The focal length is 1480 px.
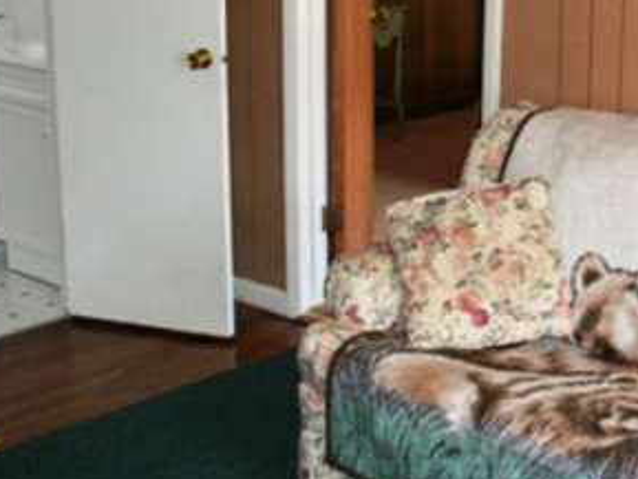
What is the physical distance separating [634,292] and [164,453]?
139 centimetres

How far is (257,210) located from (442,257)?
5.62ft

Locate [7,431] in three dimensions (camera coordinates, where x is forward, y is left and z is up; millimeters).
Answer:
(4423, 876, -545)

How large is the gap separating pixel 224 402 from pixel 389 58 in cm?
368

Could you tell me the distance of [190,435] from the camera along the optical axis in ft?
14.2

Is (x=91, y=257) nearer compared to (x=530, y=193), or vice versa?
(x=530, y=193)

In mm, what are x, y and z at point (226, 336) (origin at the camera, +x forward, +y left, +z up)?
(5106, 306, -326)

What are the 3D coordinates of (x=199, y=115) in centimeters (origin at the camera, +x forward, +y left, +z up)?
(493, 38, 41)

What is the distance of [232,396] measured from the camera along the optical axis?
181 inches

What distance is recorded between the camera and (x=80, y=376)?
4.84 meters

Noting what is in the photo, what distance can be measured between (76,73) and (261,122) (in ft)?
2.10

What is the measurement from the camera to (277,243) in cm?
533

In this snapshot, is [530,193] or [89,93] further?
[89,93]

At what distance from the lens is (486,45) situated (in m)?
4.61

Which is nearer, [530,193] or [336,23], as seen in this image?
[530,193]

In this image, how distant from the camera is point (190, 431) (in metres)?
4.36

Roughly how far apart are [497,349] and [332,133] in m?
1.65

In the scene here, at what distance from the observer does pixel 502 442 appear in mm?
3274

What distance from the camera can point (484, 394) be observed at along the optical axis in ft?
11.2

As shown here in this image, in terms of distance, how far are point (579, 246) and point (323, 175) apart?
4.91 feet

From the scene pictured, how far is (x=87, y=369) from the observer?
4.89 metres
